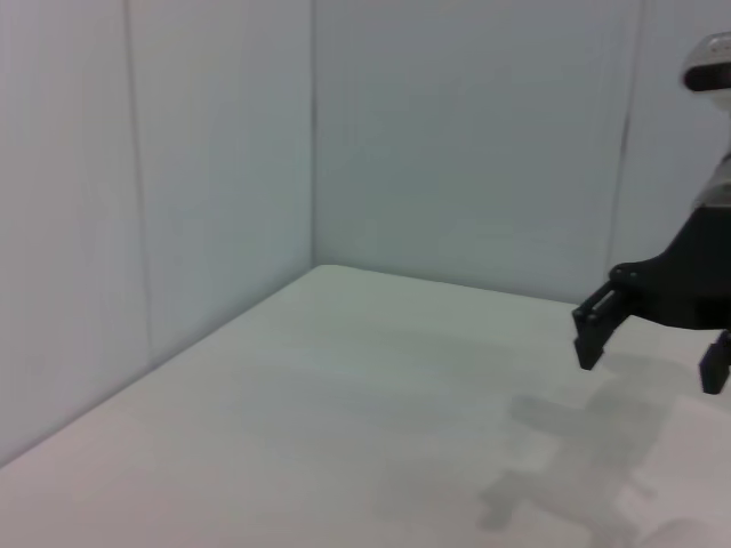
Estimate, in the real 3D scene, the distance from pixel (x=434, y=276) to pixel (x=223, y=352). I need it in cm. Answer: 35.8
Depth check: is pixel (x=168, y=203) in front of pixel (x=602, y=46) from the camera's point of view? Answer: Yes.
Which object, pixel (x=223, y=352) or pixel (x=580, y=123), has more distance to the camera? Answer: pixel (x=580, y=123)
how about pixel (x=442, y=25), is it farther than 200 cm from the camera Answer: No.
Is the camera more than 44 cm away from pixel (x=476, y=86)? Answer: Yes.
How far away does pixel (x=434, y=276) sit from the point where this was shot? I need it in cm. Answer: 95.3
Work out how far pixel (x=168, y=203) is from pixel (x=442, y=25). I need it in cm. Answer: 41.6
